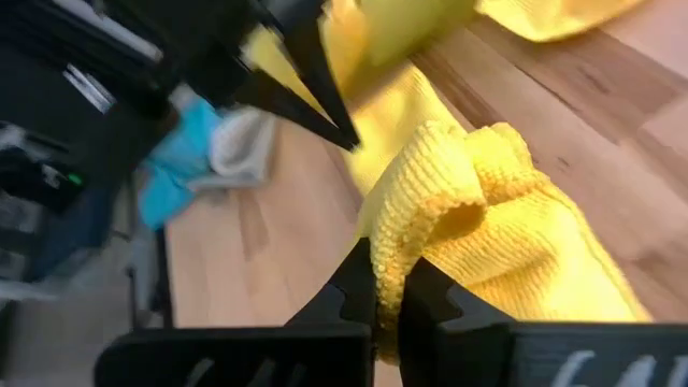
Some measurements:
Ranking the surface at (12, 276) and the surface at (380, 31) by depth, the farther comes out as the surface at (12, 276).
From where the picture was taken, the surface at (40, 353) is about 2.09 m away.
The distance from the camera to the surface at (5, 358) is 2.31 m.
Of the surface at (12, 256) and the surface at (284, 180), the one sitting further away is the surface at (12, 256).
